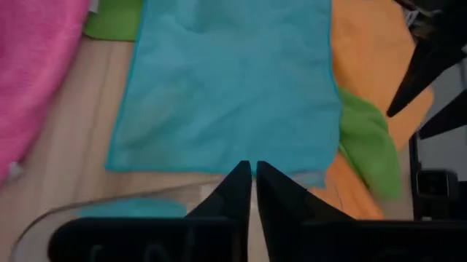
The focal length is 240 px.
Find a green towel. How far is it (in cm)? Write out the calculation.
Position in the image: (367, 148)
Edges: (347, 91), (385, 198)
Size in pixels = √((385 - 347)² + (198 - 91)²) = 114 px
Real size ≈ 16.4 cm
Depth = focal length · real size / size in pixels = 240 · 16.4 / 114 = 34.5 cm
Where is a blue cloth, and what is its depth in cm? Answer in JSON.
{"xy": [230, 100], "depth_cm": 27.4}
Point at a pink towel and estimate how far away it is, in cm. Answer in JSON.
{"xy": [41, 22], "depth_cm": 24.9}
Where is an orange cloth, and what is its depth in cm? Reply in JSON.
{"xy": [372, 44], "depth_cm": 41.8}
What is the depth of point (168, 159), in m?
0.278
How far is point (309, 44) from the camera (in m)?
0.351
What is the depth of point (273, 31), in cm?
34.3
